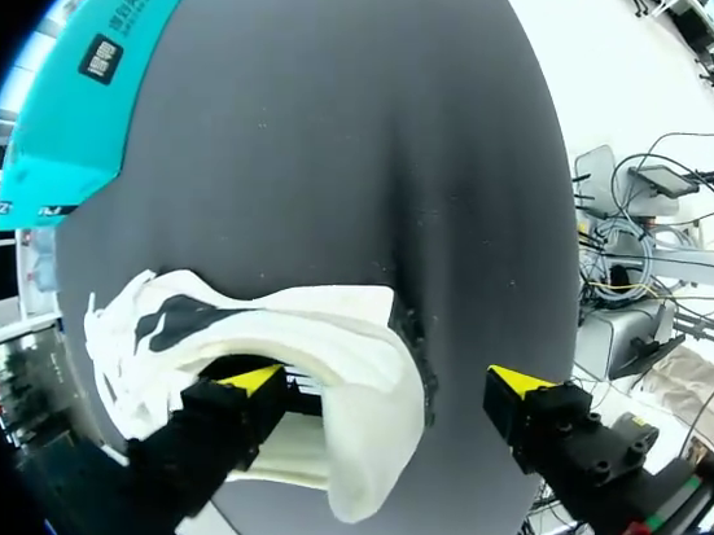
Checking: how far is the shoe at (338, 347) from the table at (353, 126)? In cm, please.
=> ~14.4 centimeters
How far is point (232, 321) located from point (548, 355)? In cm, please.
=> ~20.4 centimeters
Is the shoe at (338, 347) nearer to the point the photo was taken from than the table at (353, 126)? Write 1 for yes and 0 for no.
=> 1
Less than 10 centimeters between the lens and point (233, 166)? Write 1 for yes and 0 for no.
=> 0
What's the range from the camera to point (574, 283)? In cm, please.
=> ~15.3 centimeters
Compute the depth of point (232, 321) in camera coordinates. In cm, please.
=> ~10.4 centimeters
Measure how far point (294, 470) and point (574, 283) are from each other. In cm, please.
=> ~21.4 centimeters
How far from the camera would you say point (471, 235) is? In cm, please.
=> ~16.1 centimeters
